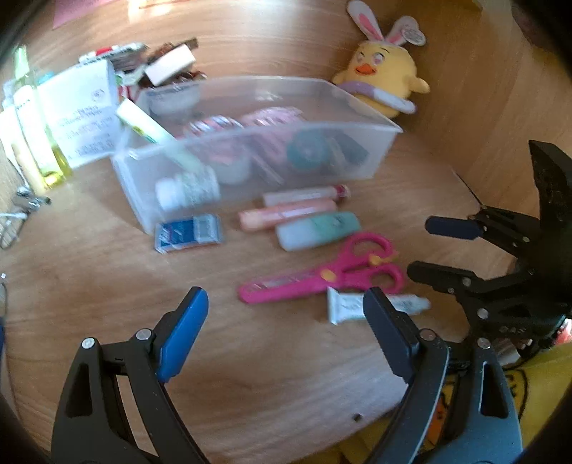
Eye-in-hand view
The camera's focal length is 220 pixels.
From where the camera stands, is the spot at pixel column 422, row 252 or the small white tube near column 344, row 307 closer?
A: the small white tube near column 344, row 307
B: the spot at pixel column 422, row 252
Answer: A
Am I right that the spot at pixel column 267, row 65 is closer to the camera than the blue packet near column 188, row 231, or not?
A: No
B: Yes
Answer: A
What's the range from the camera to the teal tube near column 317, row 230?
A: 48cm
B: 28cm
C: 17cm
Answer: C
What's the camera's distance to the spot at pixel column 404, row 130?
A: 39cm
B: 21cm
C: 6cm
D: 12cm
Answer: A
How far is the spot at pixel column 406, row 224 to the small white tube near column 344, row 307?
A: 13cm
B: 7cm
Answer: A
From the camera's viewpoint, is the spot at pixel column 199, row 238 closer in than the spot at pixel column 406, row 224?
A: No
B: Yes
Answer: B
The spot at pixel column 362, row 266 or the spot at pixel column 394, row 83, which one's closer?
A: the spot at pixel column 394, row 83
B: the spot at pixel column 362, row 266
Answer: B
